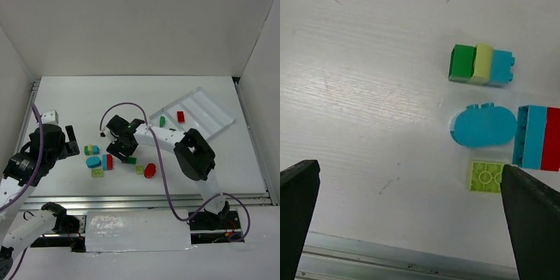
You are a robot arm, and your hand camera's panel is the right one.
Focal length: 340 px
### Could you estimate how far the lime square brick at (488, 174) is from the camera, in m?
0.34 m.

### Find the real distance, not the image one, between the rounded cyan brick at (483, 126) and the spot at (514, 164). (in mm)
59 mm.

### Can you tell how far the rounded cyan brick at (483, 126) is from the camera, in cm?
33 cm.

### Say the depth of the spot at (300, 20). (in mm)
351 mm.

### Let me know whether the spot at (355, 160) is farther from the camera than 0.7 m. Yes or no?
No.

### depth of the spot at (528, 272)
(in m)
0.11 m.

